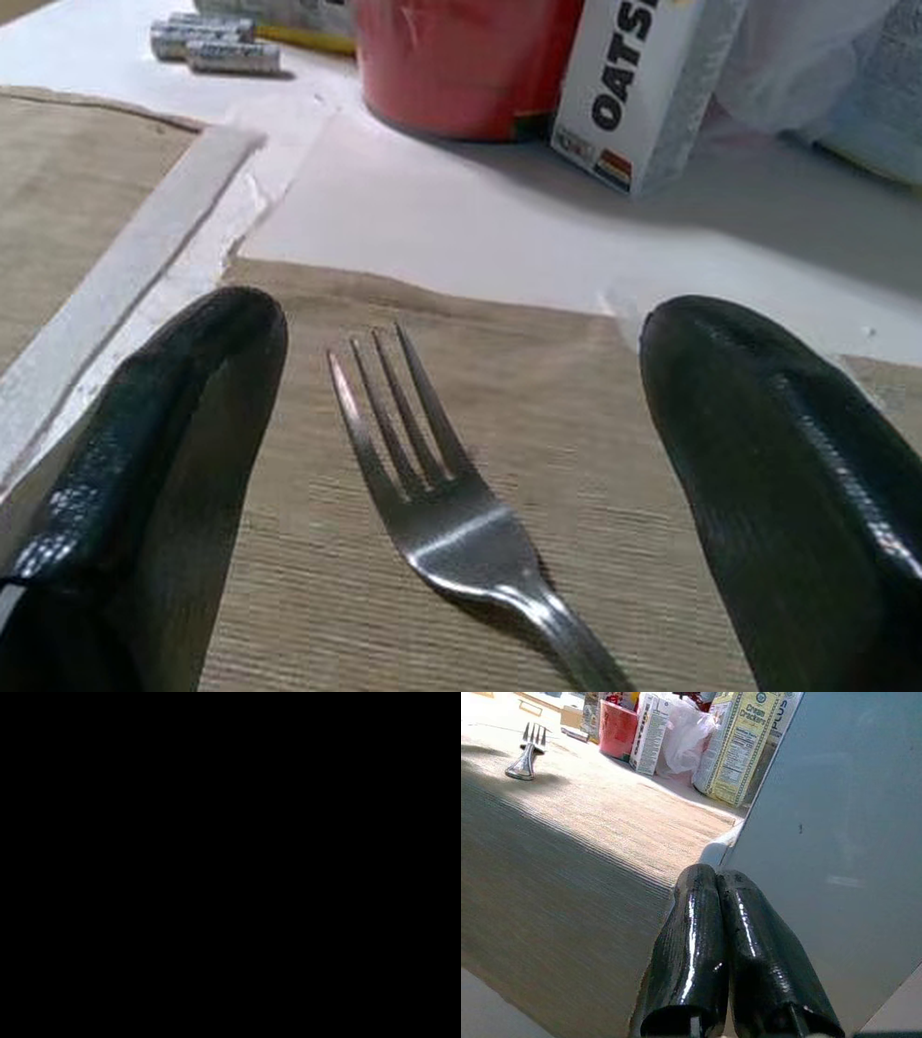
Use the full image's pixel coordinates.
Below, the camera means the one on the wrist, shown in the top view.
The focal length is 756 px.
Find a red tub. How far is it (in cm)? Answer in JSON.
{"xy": [459, 21], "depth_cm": 28.7}
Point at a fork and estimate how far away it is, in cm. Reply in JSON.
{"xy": [444, 515], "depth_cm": 16.3}
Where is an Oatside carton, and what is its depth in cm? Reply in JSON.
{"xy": [662, 14], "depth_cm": 25.3}
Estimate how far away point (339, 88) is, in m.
0.36
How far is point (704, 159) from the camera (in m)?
0.32
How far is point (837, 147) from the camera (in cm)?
32.0
